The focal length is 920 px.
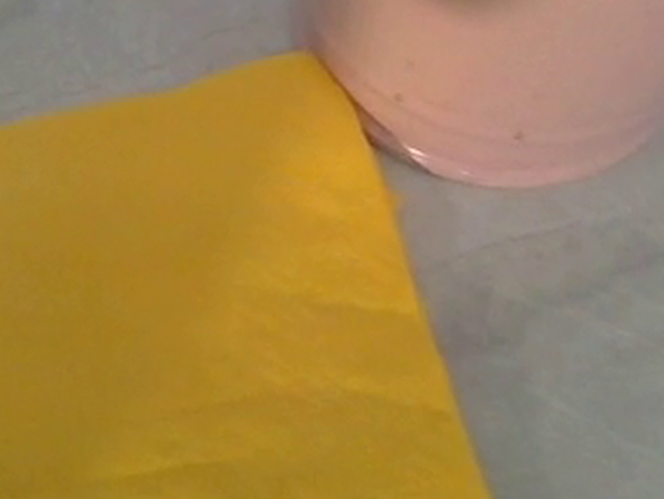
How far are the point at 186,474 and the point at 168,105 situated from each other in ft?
0.257

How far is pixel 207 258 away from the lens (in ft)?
0.599

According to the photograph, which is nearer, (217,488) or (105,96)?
(217,488)

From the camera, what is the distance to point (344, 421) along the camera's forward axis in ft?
0.569

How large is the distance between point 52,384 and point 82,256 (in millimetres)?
26

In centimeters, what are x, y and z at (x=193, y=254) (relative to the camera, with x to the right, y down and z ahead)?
(-2.8, 0.1, 18.3)

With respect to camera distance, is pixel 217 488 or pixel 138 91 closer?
pixel 217 488

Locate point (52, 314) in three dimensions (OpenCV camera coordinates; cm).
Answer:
(-5.5, 1.3, 17.4)

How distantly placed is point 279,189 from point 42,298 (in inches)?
2.08

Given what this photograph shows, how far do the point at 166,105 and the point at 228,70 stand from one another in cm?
1.6

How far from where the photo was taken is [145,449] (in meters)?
0.167

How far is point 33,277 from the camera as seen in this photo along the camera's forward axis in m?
0.177

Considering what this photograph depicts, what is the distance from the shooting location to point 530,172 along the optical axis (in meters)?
0.197

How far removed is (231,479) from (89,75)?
9.6 centimetres

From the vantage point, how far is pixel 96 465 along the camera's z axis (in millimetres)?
164

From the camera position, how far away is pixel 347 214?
0.189m

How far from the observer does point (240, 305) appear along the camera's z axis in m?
0.180

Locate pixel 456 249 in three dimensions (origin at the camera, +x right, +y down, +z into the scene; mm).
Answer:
(25, 0, 194)

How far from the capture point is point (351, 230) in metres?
0.188
